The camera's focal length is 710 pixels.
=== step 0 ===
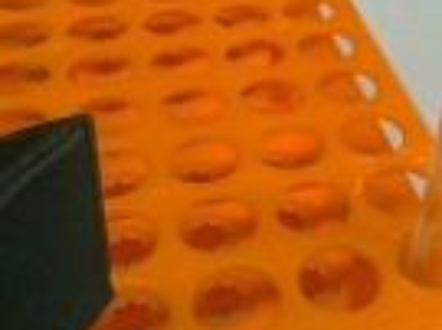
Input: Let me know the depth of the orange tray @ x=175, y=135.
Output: 7.6 inches
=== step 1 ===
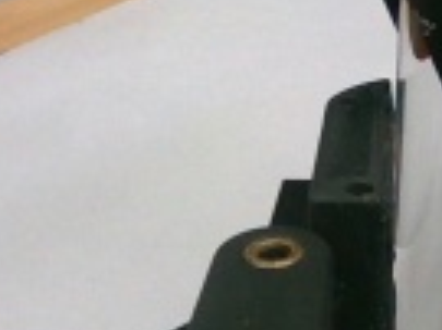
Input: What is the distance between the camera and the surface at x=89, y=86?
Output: 16.3 inches
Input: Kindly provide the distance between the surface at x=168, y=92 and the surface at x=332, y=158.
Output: 12.7 inches
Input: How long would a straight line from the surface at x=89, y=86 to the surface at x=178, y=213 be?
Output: 4.7 inches
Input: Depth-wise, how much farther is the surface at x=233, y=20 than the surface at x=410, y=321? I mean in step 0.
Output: 3.7 inches
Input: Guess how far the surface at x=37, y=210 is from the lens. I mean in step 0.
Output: 3.0 inches
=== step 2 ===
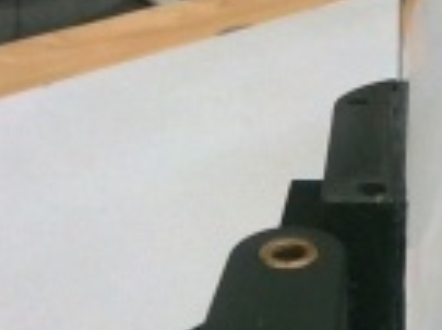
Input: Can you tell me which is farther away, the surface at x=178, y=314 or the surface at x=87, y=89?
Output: the surface at x=87, y=89
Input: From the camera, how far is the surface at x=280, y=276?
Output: 2.7 inches
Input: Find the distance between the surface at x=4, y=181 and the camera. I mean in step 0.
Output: 2.9 inches
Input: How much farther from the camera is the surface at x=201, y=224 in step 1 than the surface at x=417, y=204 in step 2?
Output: 9.4 inches
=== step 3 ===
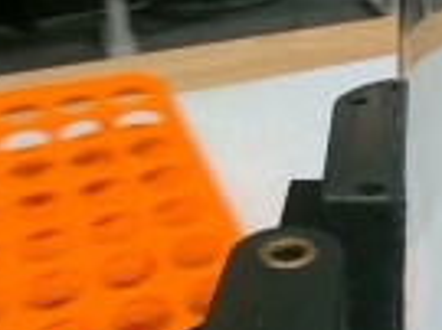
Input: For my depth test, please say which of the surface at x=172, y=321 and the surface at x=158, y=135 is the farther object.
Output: the surface at x=158, y=135
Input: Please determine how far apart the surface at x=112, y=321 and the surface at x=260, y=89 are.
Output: 9.0 inches
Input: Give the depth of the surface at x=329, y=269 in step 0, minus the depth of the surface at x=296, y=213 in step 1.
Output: 2.9 inches
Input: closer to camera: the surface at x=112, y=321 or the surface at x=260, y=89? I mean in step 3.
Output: the surface at x=112, y=321
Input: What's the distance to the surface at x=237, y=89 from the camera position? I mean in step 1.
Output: 15.9 inches
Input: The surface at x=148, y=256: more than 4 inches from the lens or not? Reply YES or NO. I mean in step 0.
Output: YES
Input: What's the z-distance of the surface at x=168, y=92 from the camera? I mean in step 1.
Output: 15.9 inches
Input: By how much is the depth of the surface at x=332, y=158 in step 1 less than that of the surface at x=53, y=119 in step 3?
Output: 9.4 inches
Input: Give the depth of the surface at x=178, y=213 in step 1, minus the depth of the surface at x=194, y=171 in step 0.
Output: 5.6 inches
